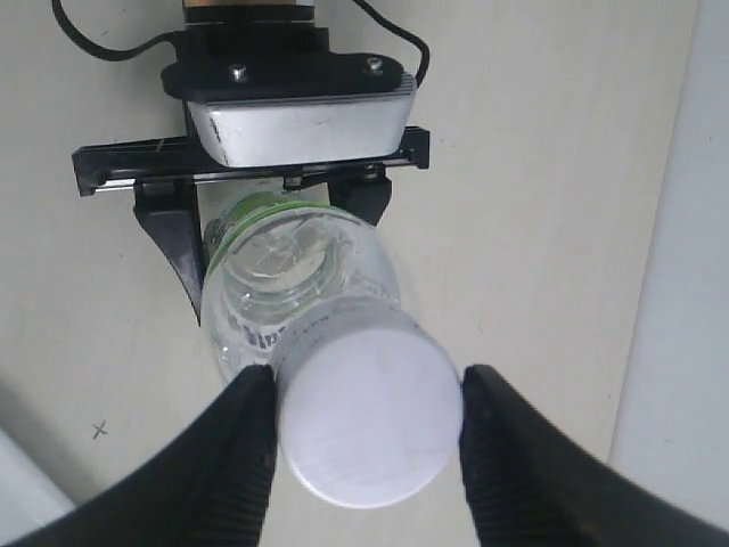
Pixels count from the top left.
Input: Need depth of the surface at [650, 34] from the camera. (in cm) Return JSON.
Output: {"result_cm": 48.0}
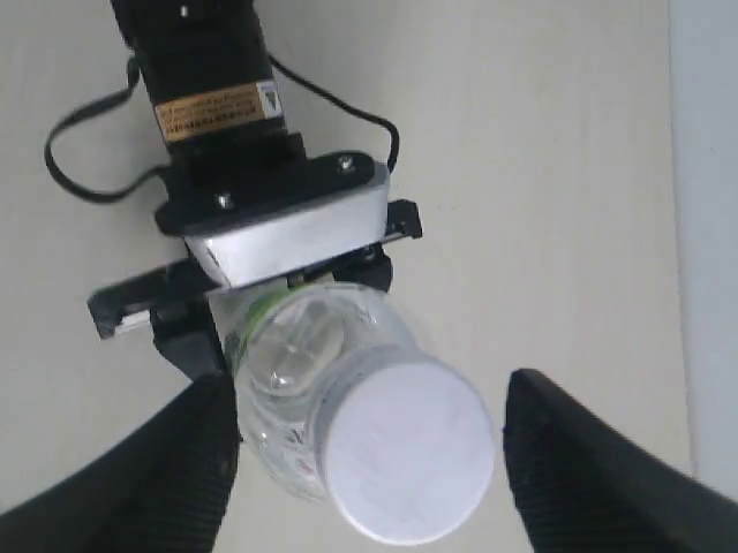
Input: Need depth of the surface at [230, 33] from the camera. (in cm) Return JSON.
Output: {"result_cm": 24.1}
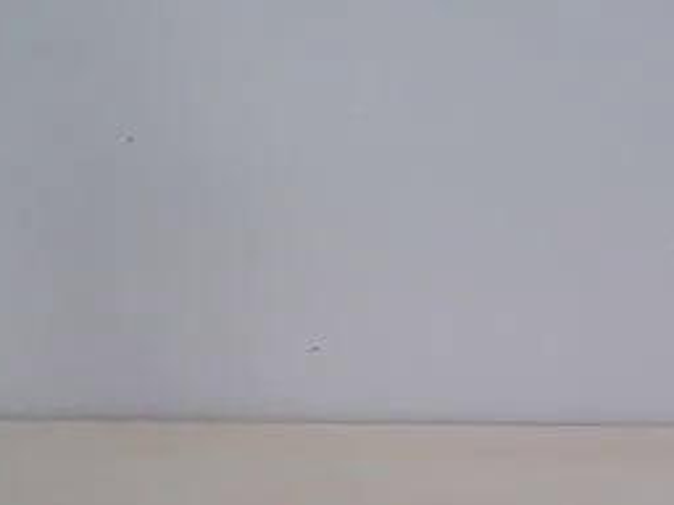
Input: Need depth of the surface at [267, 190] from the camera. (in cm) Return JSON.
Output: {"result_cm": 68.0}
